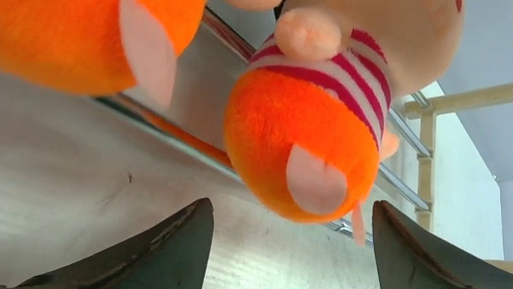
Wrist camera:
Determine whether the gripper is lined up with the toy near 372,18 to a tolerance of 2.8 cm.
no
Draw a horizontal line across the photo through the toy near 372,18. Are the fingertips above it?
no
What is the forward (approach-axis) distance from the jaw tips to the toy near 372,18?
6.7 cm
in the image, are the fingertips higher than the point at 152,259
yes
